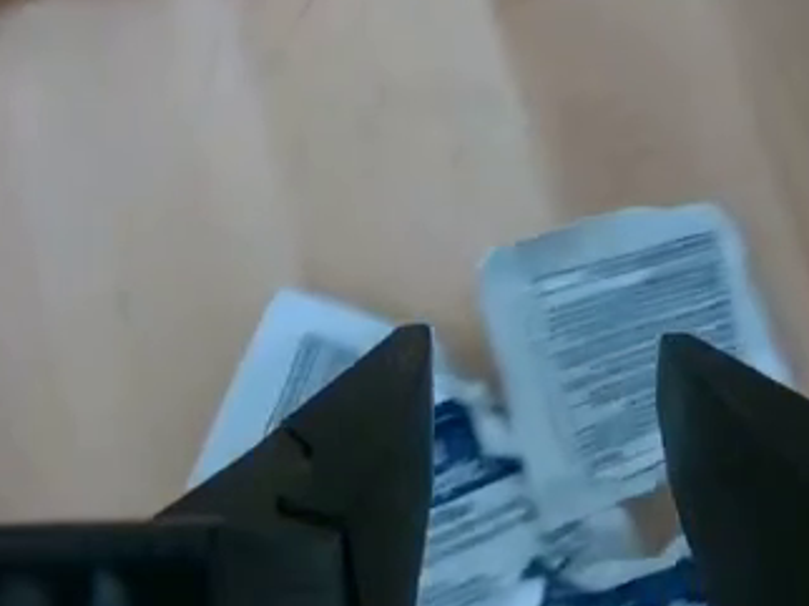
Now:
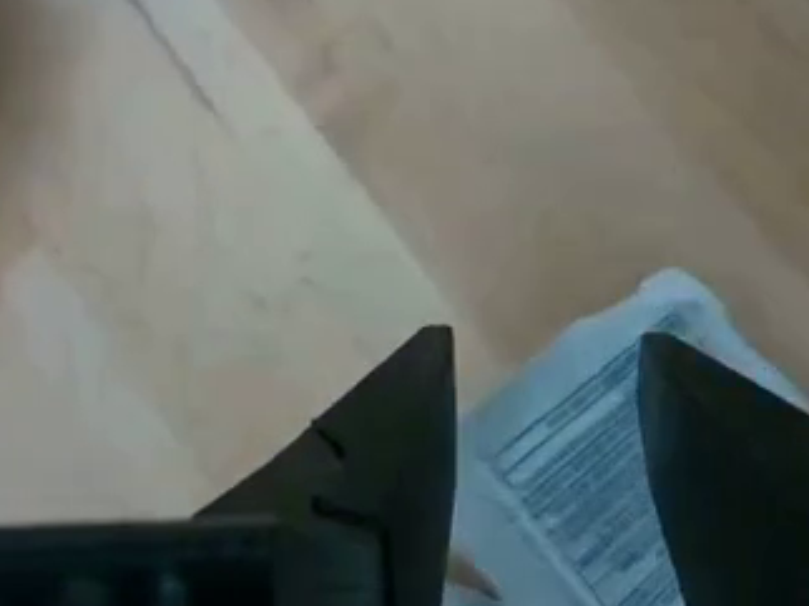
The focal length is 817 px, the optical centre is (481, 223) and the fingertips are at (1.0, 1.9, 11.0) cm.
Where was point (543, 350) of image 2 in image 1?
[596, 215]
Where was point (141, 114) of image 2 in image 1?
out of view
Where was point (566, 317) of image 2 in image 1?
[621, 202]
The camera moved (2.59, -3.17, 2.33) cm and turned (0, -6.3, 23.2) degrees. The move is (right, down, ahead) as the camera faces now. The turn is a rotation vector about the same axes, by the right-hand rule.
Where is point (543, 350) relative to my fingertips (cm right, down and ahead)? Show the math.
Same point in image 1: (596, 215)
Lens distortion: small
With the camera's turn undone = (596, 215) rotated by (0, 6.3, -23.2) degrees = (674, 151)
Shift in y = 151 - 350 = -199 px
Pixels from centre = 151 - 223 = -72 px
Depth = (focal length · move down - pixels from centre · move ahead) / shift = (817 · (-3.17) - (-72) · 2.33) / (-199) = (-2589.89 - (-167.76)) / (-199) = -2422.13 / (-199) = 12.2 cm
Right of the camera = (x - centre x) · depth / focal length = (543 - 481) · 12.2 / 817 = 0.9 cm
Down from the camera = (y - centre y) · depth / focal length = (350 - 223) · 12.2 / 817 = 1.9 cm
From the fingertips = (right, down, depth) - fingertips = (0.9, 1.9, 12.2) - (1.0, 1.9, 11.0) = (-0.1, 0.0, 1.2) cm
Between the fingers? maybe
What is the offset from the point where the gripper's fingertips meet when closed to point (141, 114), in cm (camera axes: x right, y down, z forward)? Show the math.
Same point in image 1: out of view, so can't triangulate
Depth ≈ 13.7 cm
Right of the camera = (x - centre x) · depth / focal length = (141 - 481) · 13.7 / 817 = -5.7 cm
Down from the camera = (y - centre y) · depth / focal length = (114 - 223) · 13.7 / 817 = -1.8 cm
From the fingertips = (right, down, depth) - fingertips = (-5.7, -1.8, 13.7) - (1.0, 1.9, 11.0) = (-6.7, -3.7, 2.7) cm
Between the fingers? no
